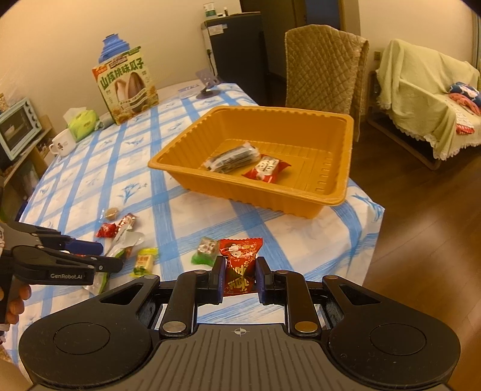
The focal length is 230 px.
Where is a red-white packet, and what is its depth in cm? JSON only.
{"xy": [266, 168], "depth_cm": 31.8}
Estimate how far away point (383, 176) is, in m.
1.341
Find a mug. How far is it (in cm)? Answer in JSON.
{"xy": [63, 144], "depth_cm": 62.3}
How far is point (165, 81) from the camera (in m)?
1.243
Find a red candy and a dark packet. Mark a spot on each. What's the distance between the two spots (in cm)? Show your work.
Red candy: pixel (240, 265), depth ~ 13.7 cm
Dark packet: pixel (231, 158), depth ~ 36.0 cm
Gap across the image ~ 11.7 cm
Depth gap = 36.0 - 13.7 = 22.3 cm
Total distance = sqrt(gap across the image**2 + depth gap**2) = sqrt(11.7**2 + 22.3**2) = 25.2 cm
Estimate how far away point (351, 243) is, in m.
0.258
